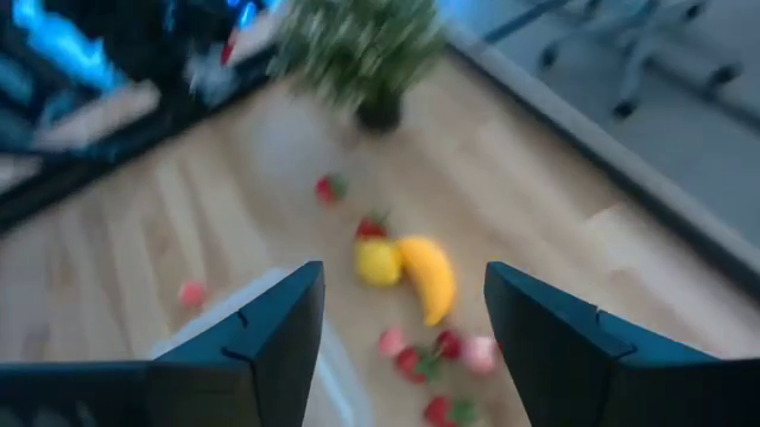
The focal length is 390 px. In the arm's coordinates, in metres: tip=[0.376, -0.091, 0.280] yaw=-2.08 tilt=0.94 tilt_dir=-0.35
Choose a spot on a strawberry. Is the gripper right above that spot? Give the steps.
Strawberry: pixel (455, 409)
Spot straight below the gripper: (458, 400)
Gap right in the picture ~ -0.002 m
Gap up in the picture ~ -0.008 m
Picture right, in the arm's axes = (cos(yaw), sin(yaw)) = (cos(-2.08), sin(-2.08)) = (-0.487, -0.873)
Picture up, in the arm's axes = (-sin(yaw), cos(yaw)) = (0.873, -0.487)
Move = gap right * picture right + gap up * picture up = -0.002 * (-0.487, -0.873) + (-0.008) * (0.873, -0.487) = (-0.006, 0.006) m
Target = tip + move = (0.376, -0.091) + (-0.006, 0.006) = (0.370, -0.085) m
Distance to move = sqrt((-0.006)**2 + 0.006**2) = 0.008 m
Lined up (within 0.02 m)? 0.008 < 0.02, so yes
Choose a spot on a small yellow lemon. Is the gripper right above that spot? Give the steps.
Small yellow lemon: pixel (378, 256)
Spot straight below the gripper: (458, 400)
Gap right in the picture ~ -0.065 m
Gap up in the picture ~ 0.130 m
Picture right, in the arm's axes = (cos(yaw), sin(yaw)) = (cos(-2.08), sin(-2.08)) = (-0.487, -0.873)
Picture up, in the arm's axes = (-sin(yaw), cos(yaw)) = (0.873, -0.487)
Move = gap right * picture right + gap up * picture up = -0.065 * (-0.487, -0.873) + 0.130 * (0.873, -0.487) = (0.145, -0.007) m
Target = tip + move = (0.376, -0.091) + (0.145, -0.007) = (0.521, -0.098) m
Distance to move = sqrt(0.145**2 + (-0.007)**2) = 0.145 m
Lined up (within 0.02 m)? 0.145 >= 0.02, so no
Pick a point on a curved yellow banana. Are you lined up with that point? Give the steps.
Curved yellow banana: pixel (423, 256)
Spot straight below the gripper: (458, 400)
Gap right in the picture ~ -0.019 m
Gap up in the picture ~ 0.129 m
Picture right, in the arm's axes = (cos(yaw), sin(yaw)) = (cos(-2.08), sin(-2.08)) = (-0.487, -0.873)
Picture up, in the arm's axes = (-sin(yaw), cos(yaw)) = (0.873, -0.487)
Move = gap right * picture right + gap up * picture up = -0.019 * (-0.487, -0.873) + 0.129 * (0.873, -0.487) = (0.122, -0.046) m
Target = tip + move = (0.376, -0.091) + (0.122, -0.046) = (0.498, -0.137) m
Distance to move = sqrt(0.122**2 + (-0.046)**2) = 0.130 m
Lined up (within 0.02 m)? 0.130 >= 0.02, so no
